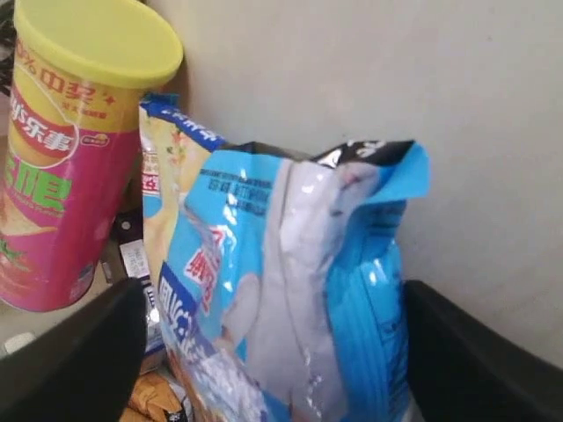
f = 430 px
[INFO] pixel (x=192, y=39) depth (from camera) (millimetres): 193
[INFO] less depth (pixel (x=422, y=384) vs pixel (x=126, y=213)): pixel (x=422, y=384)
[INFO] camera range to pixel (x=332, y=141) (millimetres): 133
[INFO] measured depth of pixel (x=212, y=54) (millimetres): 182
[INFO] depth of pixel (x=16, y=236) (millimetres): 238
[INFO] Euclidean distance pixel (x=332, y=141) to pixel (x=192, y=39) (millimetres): 97
